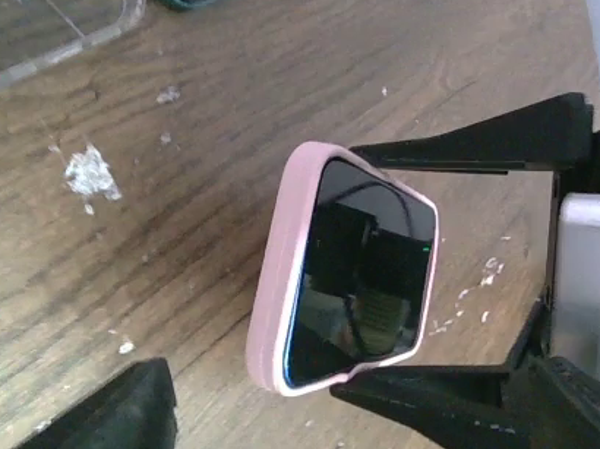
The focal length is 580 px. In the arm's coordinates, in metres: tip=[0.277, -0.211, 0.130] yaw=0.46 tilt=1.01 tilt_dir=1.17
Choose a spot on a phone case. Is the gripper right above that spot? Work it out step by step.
Phone case: at (284, 256)
Going straight down, the gripper lands at: (43, 340)
Gap right in the image ~ 0.037 m
Gap up in the image ~ 0.024 m
Image right, in the arm's axes = (cos(yaw), sin(yaw)) = (cos(0.46), sin(0.46)) = (0.896, 0.444)
Image up, in the arm's axes = (-sin(yaw), cos(yaw)) = (-0.444, 0.896)
Move = gap right * image right + gap up * image up = 0.037 * (0.896, 0.444) + 0.024 * (-0.444, 0.896) = (0.022, 0.038) m
Target = tip + move = (0.277, -0.211) + (0.022, 0.038) = (0.299, -0.173) m
Length of the move = sqrt(0.022**2 + 0.038**2) = 0.044 m
Lined up (within 0.02 m)? 0.044 >= 0.02, so no
